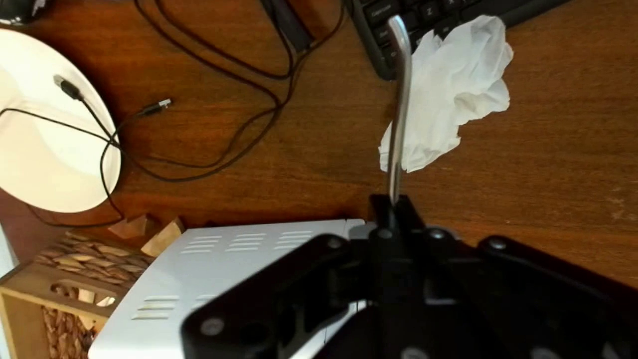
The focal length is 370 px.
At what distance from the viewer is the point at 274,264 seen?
0.111 m

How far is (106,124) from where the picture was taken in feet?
1.386

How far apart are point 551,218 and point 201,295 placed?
1.232 ft

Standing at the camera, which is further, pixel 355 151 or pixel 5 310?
pixel 5 310

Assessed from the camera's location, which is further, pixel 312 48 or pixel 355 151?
pixel 355 151

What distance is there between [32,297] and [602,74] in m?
0.634

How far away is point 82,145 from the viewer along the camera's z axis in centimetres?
44.7

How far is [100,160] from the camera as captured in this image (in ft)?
1.455

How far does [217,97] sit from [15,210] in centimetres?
36.8

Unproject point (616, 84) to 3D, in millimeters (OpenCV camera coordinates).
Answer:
(272, -89, 337)

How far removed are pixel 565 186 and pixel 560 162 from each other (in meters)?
0.029

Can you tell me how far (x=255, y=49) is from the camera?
1.231 feet

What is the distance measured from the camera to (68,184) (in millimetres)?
465

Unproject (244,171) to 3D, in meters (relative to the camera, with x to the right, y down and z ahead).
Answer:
(-0.093, -0.011, 0.438)

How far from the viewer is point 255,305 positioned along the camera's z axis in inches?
3.62

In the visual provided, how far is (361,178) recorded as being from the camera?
0.419 metres

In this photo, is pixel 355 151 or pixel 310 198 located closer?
pixel 355 151
